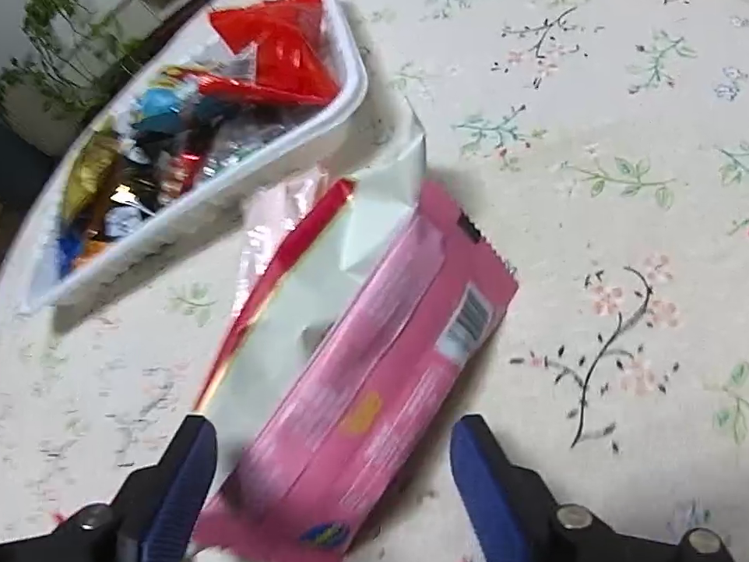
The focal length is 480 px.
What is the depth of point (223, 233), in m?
0.239
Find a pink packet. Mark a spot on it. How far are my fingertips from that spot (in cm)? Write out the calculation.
Where the fingertips would meet: pixel (334, 435), depth ~ 12.9 cm
Pink packet: pixel (305, 484), depth ~ 12.0 cm
Ahead = object depth - fingertip depth = 12.0 - 12.9 = -0.9 cm
Right of the fingertips ~ -0.8 cm
Down from the fingertips ~ 1.1 cm
Total distance = sqrt(ahead**2 + right**2 + down**2) = sqrt((-0.9)**2 + (-0.8)**2 + 1.1**2) = 1.6 cm
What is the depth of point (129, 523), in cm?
7.3
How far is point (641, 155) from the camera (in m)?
0.137
